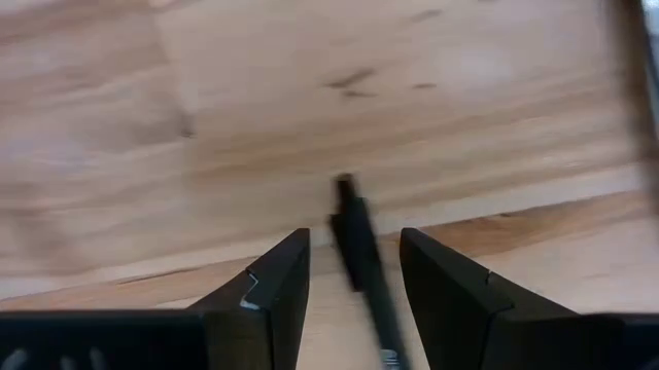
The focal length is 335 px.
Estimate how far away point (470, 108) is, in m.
0.094
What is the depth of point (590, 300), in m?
0.116
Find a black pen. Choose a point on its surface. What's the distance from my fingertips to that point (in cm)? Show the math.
Where the fingertips would meet: at (362, 246), depth ≈ 11.0 cm
Black pen: at (362, 269), depth ≈ 11.1 cm
Forward = object depth − fingertip depth = 11.1 − 11.0 = 0.1 cm
Right of the fingertips ≈ 0.0 cm
Down from the fingertips ≈ 0.8 cm
Straight-line distance = √(forward² + right² + down²) = √(0.1² + 0.0² + 0.8²) = 0.8 cm
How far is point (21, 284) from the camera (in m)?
0.115
